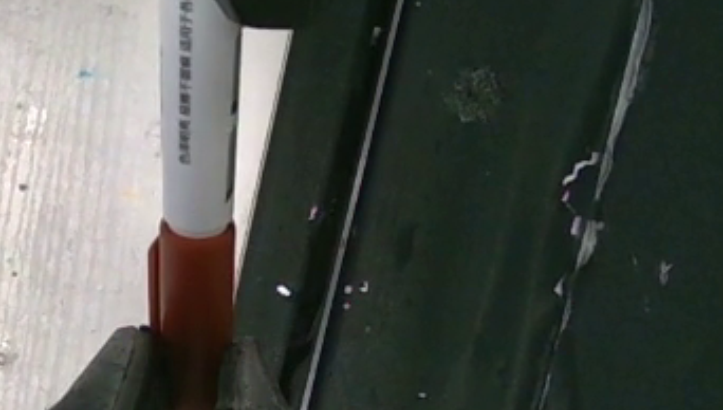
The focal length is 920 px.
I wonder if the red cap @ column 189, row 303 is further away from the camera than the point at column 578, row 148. No.
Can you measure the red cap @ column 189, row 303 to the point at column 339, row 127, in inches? Around 5.1 in.
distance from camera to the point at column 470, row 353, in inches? Its depth is about 10.2 in.
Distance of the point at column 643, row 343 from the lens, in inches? Roughly 10.5 in.
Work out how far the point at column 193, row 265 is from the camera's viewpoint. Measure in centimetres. Approximately 12.8 cm.
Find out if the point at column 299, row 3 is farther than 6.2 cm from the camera Yes.
